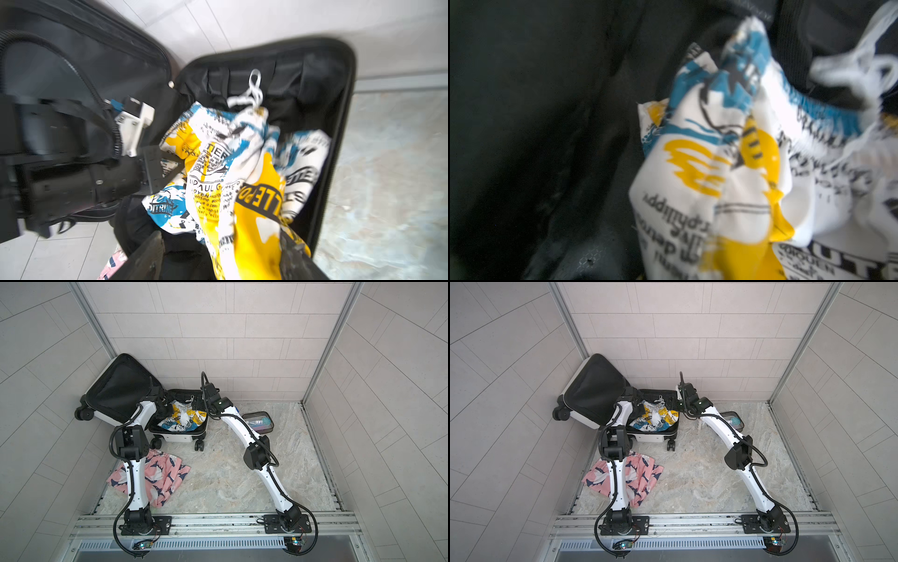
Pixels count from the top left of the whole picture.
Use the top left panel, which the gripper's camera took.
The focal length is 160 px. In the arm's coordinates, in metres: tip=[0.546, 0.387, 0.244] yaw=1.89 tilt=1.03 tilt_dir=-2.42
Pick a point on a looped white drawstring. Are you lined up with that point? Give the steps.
Looped white drawstring: at (254, 89)
Going straight down, the gripper lands at: (284, 233)
Error right in the image: about 0.008 m (measured parallel to the ground, though from here the point appears left of the landing spot)
Error up in the image: about 0.209 m
Image right, in the arm's axes = (cos(yaw), sin(yaw)) = (cos(1.89), sin(1.89)) = (-0.314, 0.949)
Image up, in the arm's axes = (-sin(yaw), cos(yaw)) = (-0.949, -0.314)
Move = error right * image right + error up * image up = 0.008 * (-0.314, 0.949) + 0.209 * (-0.949, -0.314) = (-0.201, -0.058) m
Target = tip + move = (0.546, 0.387) + (-0.201, -0.058) = (0.345, 0.329) m
Length of the move = sqrt((-0.201)^2 + (-0.058)^2) = 0.209 m
Lined up (within 0.02 m)? 0.209 >= 0.02, so no
